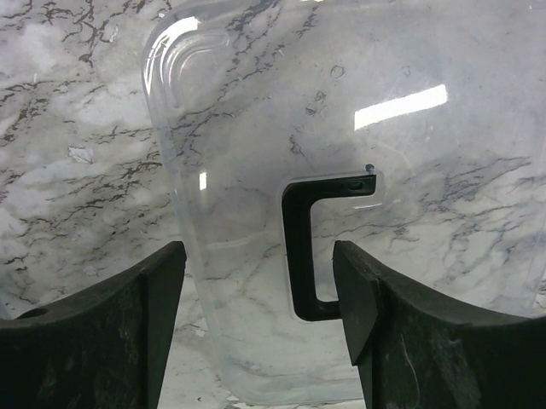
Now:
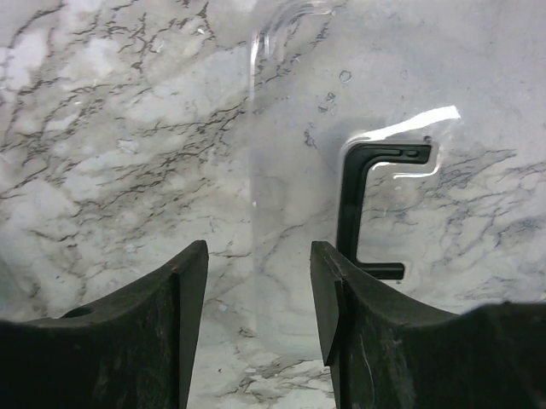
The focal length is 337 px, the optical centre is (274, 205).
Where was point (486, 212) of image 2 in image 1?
[495, 227]
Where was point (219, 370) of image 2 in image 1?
[198, 398]
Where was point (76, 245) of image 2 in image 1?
[26, 268]
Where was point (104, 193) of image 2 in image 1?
[56, 209]
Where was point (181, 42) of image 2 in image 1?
[139, 29]
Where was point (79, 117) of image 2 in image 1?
[19, 120]
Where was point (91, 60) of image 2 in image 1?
[28, 50]
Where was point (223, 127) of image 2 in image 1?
[194, 132]
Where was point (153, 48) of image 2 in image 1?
[104, 36]
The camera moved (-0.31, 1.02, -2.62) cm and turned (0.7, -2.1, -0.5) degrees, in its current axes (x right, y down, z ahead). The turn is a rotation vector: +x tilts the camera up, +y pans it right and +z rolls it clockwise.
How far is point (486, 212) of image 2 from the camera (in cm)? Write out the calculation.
Same point in image 1: (495, 227)
Lens distortion: small
Corrected for the turn = (495, 227) rotated by (-0.7, 2.1, 0.5) degrees = (513, 234)
Shift in x = 513 − 486 = 27 px
Pixels from centre = 513 − 274 = 239 px
Depth = (focal length × move right − pixels from centre × move ahead) ÷ shift = (337 × (-0.31) − 239 × (-2.62)) ÷ 27 = (-104.47 − (-626.18)) ÷ 27 = 521.71 ÷ 27 = 19.3 cm
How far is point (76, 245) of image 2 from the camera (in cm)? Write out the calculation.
Same point in image 1: (26, 268)
Lens distortion: small
Corrected for the turn = (26, 268) rotated by (-0.7, 2.1, 0.5) degrees = (43, 269)
Shift in x = 43 − 76 = -33 px
Pixels from centre = 43 − 274 = -231 px
Depth = (focal length × move right − pixels from centre × move ahead) ÷ shift = (337 × (-0.31) − (-231) × (-2.62)) ÷ (-33) = (-104.47 − 605.22) ÷ (-33) = -709.69 ÷ (-33) = 21.5 cm
